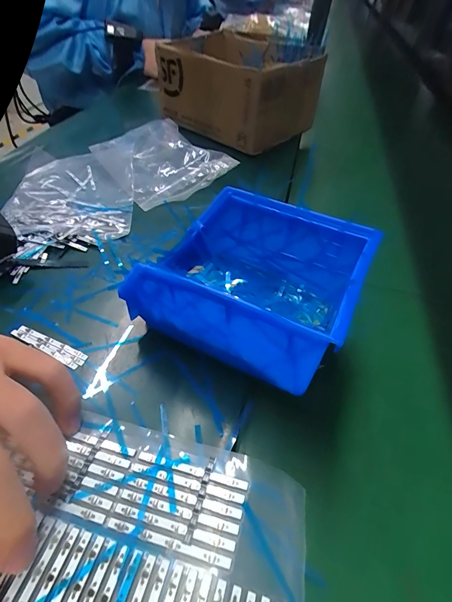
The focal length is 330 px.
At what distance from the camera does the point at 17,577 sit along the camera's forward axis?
0.145m

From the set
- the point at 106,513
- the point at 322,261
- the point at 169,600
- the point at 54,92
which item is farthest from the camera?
the point at 54,92

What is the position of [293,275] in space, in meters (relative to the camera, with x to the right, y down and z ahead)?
(0.053, -0.020, 0.262)

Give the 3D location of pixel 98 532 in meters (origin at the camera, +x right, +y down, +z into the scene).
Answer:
(-0.060, 0.109, 0.158)

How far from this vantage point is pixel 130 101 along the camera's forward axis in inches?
28.72

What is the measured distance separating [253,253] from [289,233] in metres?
0.035

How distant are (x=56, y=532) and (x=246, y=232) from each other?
0.214 m

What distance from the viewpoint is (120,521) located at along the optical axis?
0.161m

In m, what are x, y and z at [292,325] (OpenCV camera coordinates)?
(0.032, 0.012, 0.163)

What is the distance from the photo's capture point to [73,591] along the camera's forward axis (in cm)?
14.3

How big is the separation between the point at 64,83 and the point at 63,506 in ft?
2.749

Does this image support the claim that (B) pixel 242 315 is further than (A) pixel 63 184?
No

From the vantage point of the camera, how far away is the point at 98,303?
0.857 feet

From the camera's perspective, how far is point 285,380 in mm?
203

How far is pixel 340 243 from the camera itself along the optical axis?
9.07 inches

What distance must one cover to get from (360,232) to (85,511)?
8.81 inches

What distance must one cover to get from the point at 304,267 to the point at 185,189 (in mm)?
183

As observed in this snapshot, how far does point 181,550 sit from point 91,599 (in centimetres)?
4.0

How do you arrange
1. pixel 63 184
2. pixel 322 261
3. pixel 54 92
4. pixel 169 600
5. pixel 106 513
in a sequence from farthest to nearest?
pixel 54 92 → pixel 63 184 → pixel 322 261 → pixel 106 513 → pixel 169 600

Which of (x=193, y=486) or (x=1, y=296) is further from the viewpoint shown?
(x=1, y=296)

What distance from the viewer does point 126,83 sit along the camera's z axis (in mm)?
721

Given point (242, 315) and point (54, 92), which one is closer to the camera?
point (242, 315)

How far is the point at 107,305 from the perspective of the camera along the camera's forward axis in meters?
0.261
